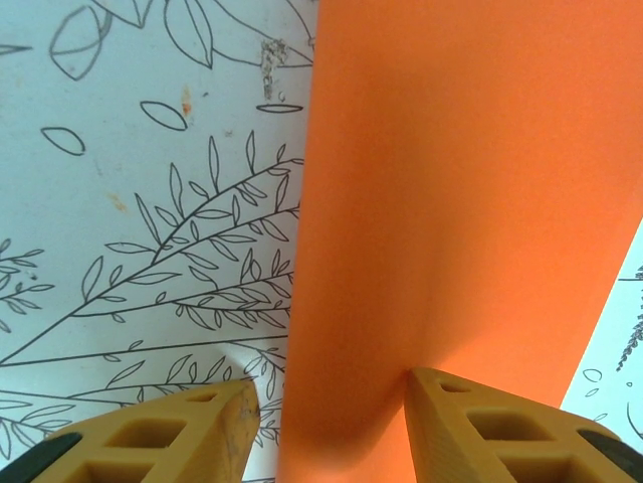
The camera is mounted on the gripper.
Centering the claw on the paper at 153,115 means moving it 1.1 in to the left and 2.5 in up.
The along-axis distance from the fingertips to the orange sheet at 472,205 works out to 0.2 in.
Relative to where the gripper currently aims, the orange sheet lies 1.2 in to the right and 1.7 in up.
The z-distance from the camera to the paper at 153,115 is 2.5 in.
